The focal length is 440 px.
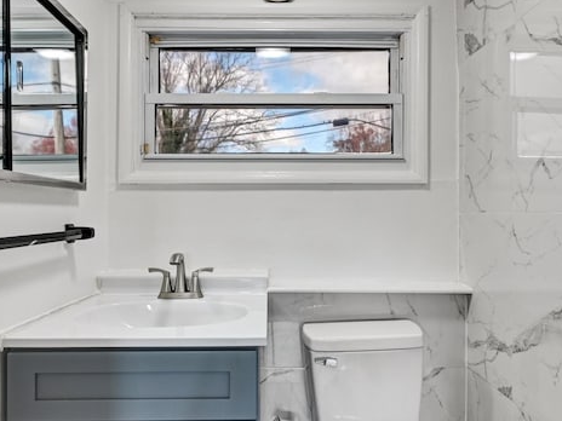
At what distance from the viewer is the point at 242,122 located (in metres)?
1.82

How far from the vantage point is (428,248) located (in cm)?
179

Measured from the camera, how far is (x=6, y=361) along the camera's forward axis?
3.58 feet

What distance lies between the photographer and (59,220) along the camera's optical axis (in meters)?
1.39

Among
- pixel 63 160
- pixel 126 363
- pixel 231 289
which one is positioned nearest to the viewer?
pixel 126 363

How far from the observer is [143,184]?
176 centimetres

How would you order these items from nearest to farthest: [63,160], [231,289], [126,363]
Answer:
[126,363] → [63,160] → [231,289]

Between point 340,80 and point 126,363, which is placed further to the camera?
point 340,80

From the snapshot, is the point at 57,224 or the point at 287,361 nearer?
the point at 57,224

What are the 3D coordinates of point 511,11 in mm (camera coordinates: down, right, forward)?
(-627, 726, 1412)

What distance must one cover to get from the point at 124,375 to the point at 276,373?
72cm

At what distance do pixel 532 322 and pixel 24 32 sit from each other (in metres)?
1.63

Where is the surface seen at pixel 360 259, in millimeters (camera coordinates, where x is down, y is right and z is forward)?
(197, 317, 1780)

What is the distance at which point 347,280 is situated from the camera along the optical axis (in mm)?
1775

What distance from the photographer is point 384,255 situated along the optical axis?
1782mm

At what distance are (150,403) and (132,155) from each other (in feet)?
3.27

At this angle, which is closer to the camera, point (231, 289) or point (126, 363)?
point (126, 363)

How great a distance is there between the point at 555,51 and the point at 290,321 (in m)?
1.21

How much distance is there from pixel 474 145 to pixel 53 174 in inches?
56.6

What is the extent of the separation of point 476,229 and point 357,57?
840 millimetres

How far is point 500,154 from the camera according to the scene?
1.46 meters

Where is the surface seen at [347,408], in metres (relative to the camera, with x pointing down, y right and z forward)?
(0.67, 0.22, 1.50)

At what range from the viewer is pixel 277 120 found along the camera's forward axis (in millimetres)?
1828
